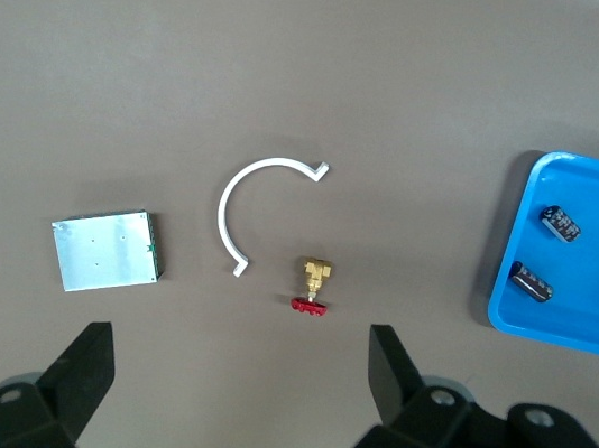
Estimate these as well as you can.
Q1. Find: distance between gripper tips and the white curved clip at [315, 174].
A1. Roughly 17in

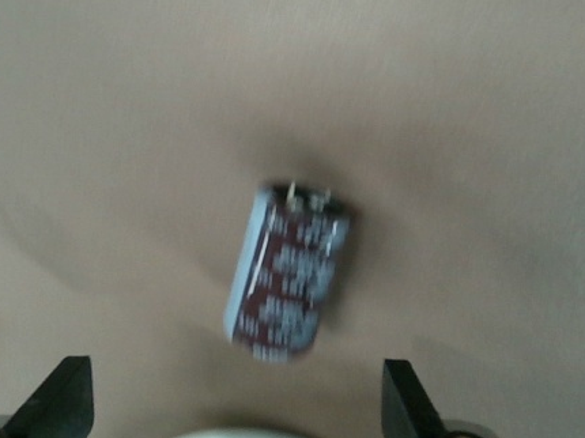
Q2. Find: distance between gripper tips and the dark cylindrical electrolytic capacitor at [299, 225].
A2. Roughly 2in

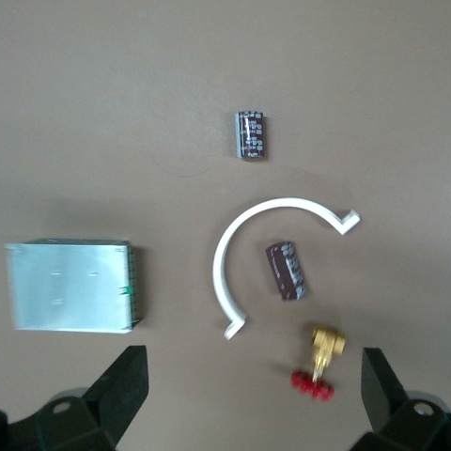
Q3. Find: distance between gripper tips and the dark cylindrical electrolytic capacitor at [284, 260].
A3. Roughly 9in

